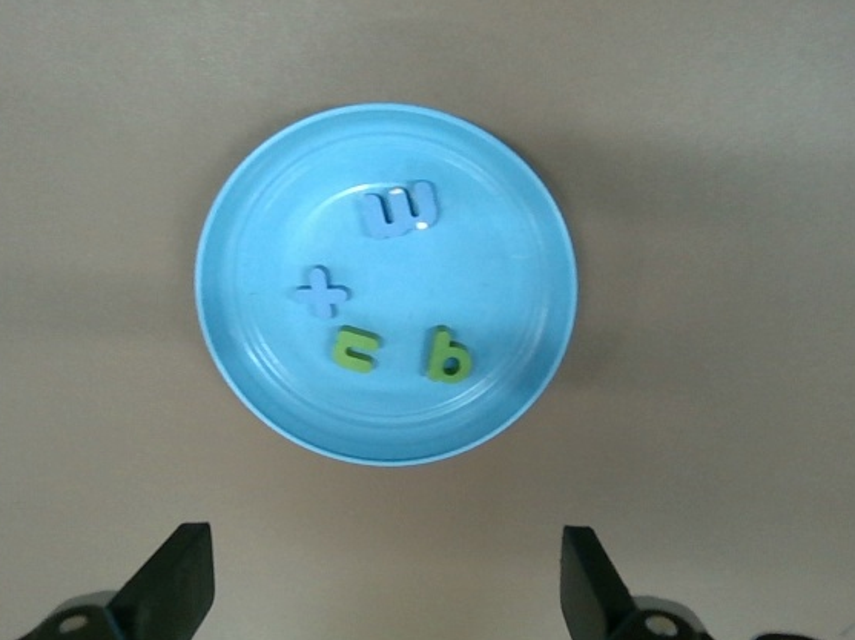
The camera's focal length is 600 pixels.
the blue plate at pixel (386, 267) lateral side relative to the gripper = left
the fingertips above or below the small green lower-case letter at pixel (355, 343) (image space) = below
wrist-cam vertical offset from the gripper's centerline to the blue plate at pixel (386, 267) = up: 0.084 meters
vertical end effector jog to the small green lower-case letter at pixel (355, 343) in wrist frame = up: 0.042 meters
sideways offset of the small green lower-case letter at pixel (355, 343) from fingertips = left: 0.029 meters
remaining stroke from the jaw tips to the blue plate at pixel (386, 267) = 0.172 meters
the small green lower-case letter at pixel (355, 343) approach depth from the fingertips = 0.178 meters
